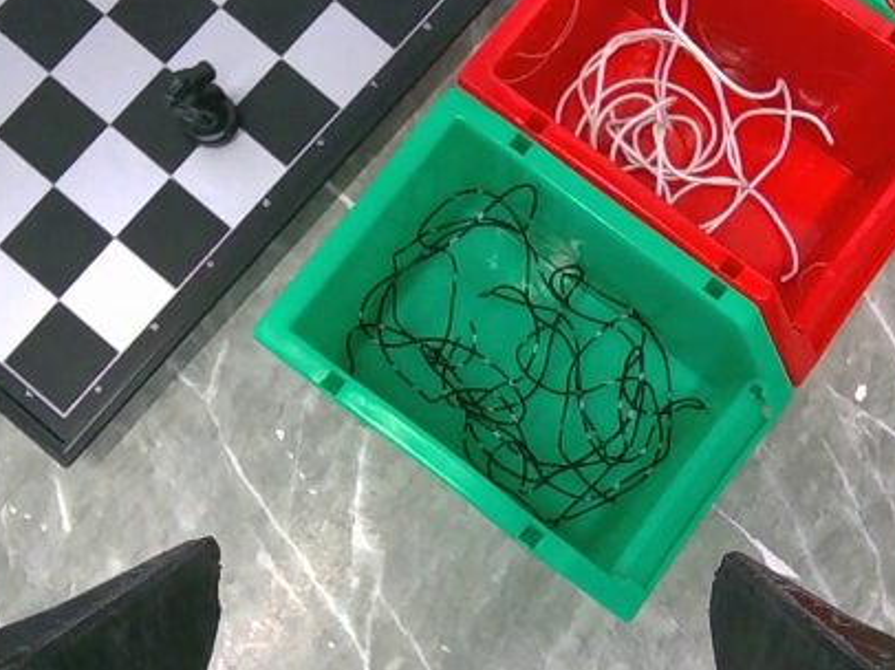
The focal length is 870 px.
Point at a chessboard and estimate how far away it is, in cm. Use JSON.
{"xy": [56, 236], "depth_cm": 36.6}
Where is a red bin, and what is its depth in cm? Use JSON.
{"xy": [772, 18], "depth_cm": 34.8}
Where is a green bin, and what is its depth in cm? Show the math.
Position in the image: (616, 552)
Endpoints: (352, 210), (722, 488)
Size in pixels = sqrt((722 - 352)^2 + (488 - 210)^2) = 463 px
Real size: about 18.1 cm
Distance from the camera = focal length * real size / size in pixels = 870 * 18.1 / 463 = 34.0 cm
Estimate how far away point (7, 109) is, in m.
0.370
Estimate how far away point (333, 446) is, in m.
0.384
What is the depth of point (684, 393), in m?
0.388
